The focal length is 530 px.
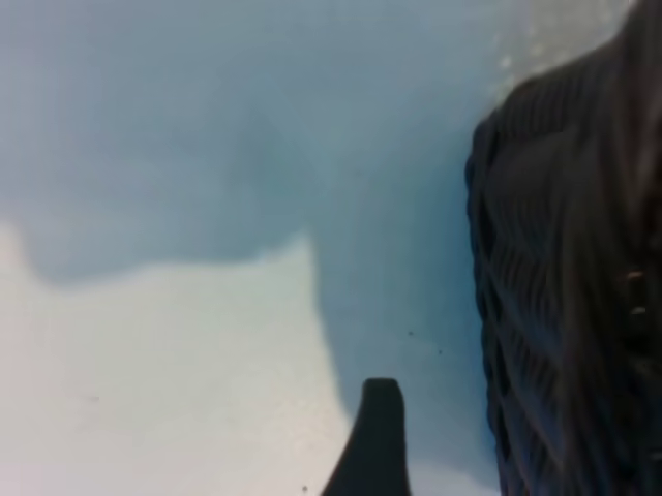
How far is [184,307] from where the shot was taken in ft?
0.44

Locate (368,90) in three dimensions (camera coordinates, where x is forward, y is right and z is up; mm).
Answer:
(133, 8, 36)

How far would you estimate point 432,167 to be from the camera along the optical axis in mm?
144

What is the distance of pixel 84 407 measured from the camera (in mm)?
133

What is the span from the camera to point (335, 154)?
135 mm

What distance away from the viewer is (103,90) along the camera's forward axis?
116mm

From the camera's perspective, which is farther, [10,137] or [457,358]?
[457,358]

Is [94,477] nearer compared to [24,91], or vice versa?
[24,91]

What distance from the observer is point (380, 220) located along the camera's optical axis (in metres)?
0.14

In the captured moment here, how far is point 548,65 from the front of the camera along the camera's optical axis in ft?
0.48

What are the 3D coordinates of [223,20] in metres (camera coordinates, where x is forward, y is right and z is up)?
(0.120, -0.025, 0.048)

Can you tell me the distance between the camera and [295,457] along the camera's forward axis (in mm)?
153

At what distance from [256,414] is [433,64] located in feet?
0.34

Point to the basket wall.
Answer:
(579, 290)

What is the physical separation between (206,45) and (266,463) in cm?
11.1

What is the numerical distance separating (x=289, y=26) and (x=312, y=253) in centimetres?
5.6

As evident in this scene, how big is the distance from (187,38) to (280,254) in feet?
0.18
